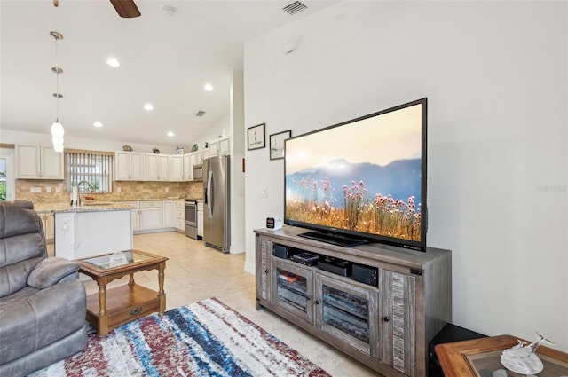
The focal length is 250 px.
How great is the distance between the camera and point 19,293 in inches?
70.6

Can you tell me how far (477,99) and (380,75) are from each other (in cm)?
77

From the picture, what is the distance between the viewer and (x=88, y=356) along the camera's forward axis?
1749 millimetres

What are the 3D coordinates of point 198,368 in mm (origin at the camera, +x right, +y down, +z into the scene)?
(-558, 1174, 1638)

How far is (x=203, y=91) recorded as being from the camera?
505cm

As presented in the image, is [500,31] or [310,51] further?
[310,51]

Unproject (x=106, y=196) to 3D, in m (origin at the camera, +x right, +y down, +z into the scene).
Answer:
(-4.61, 0.21, 6.54)

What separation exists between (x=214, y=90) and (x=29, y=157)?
4.27m

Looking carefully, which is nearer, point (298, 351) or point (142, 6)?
point (298, 351)

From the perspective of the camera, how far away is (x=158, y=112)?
18.6ft

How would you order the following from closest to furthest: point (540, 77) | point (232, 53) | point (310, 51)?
point (540, 77) < point (310, 51) < point (232, 53)

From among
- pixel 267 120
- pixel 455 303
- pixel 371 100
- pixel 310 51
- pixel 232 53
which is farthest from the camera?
pixel 232 53

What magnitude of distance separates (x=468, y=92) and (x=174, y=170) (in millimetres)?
7046

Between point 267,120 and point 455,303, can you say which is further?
point 267,120

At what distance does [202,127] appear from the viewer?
6637 millimetres

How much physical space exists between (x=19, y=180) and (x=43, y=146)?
872mm

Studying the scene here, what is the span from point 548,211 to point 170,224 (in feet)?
23.8

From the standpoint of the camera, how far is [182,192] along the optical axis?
7750 mm

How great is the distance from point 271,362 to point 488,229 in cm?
165

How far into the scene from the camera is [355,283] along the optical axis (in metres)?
1.61

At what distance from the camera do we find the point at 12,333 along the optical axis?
56.6 inches

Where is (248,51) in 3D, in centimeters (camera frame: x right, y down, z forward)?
(-51, -193, 354)

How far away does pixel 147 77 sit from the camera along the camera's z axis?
4422 millimetres
